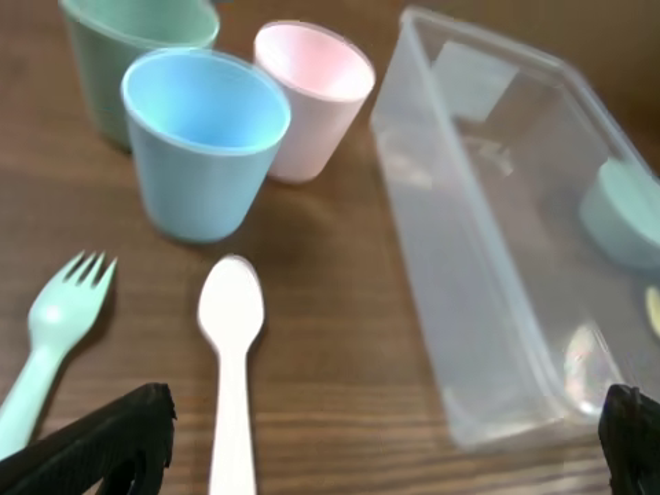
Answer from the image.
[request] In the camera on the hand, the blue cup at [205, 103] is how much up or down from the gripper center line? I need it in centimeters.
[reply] up: 3.5
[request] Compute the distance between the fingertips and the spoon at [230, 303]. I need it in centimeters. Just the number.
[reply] 16.7
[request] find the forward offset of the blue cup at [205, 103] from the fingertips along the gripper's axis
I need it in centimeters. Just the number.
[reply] 19.0
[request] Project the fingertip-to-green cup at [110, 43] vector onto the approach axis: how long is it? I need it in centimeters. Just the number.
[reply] 16.6
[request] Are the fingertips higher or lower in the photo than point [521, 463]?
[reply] higher
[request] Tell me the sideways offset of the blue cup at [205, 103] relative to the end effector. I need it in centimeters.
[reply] left: 10.3
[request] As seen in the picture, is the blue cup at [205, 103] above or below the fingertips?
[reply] above
